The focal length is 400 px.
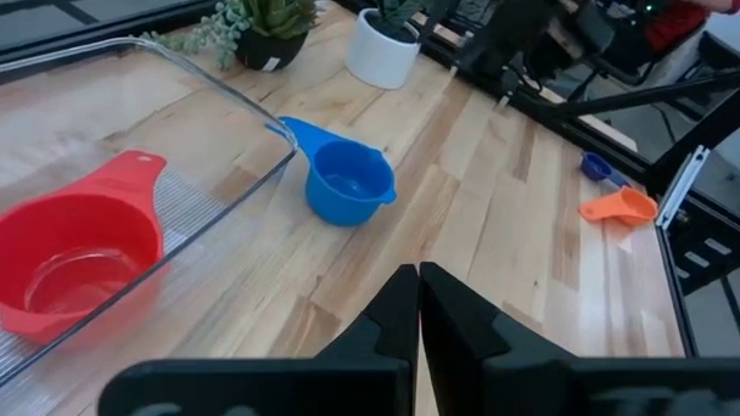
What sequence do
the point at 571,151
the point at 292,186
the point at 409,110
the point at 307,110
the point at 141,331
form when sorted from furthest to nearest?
the point at 571,151
the point at 409,110
the point at 307,110
the point at 292,186
the point at 141,331

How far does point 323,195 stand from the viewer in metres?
0.352

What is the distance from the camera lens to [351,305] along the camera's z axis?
32.7 centimetres

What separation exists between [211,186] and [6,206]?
0.137m

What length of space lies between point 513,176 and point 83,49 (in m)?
0.528

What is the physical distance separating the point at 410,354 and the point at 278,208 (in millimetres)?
318

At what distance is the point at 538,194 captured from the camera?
0.550m

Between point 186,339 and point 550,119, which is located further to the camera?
point 550,119

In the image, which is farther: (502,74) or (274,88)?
(502,74)

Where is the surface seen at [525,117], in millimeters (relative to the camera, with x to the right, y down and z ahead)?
(280, -163, 703)

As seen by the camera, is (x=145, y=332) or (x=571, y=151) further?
(x=571, y=151)

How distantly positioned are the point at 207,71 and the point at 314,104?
127 millimetres

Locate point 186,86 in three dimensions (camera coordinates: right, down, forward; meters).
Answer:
(-0.197, -0.130, 0.429)

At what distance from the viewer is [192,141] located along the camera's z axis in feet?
1.252

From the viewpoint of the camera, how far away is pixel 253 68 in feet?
1.611

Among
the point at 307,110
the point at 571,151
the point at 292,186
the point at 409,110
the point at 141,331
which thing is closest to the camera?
the point at 141,331

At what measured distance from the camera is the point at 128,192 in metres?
0.256

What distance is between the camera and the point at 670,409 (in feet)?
0.115

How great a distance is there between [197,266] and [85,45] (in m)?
0.280

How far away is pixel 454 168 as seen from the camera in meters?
0.517

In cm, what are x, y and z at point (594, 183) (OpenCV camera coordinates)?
(36.9, -4.1, 63.4)

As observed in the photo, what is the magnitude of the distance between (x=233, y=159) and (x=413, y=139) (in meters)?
0.240

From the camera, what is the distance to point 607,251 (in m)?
0.518
